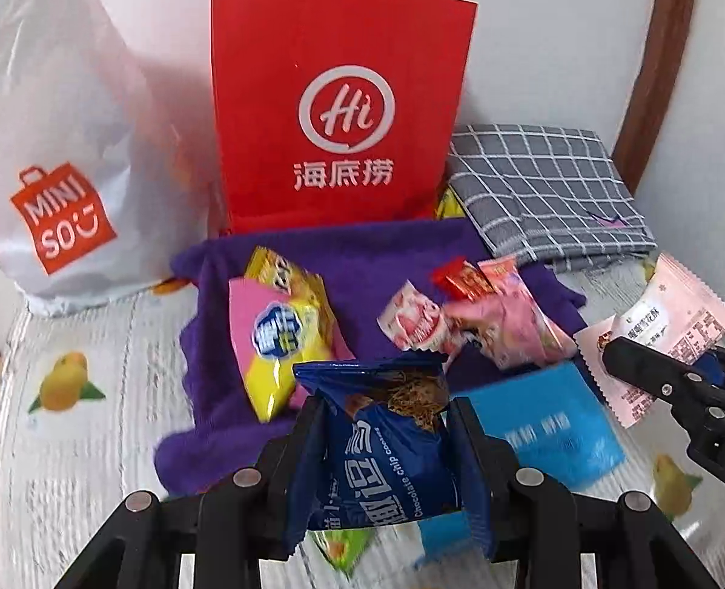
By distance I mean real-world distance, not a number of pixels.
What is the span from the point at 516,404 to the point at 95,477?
304 mm

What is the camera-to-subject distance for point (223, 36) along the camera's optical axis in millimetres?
220

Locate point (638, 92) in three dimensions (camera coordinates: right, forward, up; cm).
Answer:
(50.3, 47.7, 39.1)

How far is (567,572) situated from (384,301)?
1.001ft

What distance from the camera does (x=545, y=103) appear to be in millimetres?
480

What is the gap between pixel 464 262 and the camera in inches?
14.66

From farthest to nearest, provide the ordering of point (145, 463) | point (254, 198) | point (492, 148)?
1. point (492, 148)
2. point (254, 198)
3. point (145, 463)

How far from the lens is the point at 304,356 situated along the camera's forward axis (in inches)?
9.21

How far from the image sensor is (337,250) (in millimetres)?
375

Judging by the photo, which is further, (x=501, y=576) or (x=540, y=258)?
(x=540, y=258)

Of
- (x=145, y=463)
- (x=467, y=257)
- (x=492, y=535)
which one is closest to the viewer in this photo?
(x=492, y=535)

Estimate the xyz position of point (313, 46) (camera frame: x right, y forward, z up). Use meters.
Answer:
(-0.042, 0.248, 0.198)

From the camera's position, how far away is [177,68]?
1.055 feet

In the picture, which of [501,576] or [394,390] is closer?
[394,390]

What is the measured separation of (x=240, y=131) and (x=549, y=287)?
0.320m

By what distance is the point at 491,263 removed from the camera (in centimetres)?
34.9

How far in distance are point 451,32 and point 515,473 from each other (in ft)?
1.105

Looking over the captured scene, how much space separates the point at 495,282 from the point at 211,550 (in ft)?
1.068

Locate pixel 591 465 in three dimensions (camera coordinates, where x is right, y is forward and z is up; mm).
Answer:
(141, 181, -106)

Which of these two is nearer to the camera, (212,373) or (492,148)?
(212,373)

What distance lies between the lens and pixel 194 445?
0.200 metres

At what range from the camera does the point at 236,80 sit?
0.251 m

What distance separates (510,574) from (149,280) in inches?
15.64
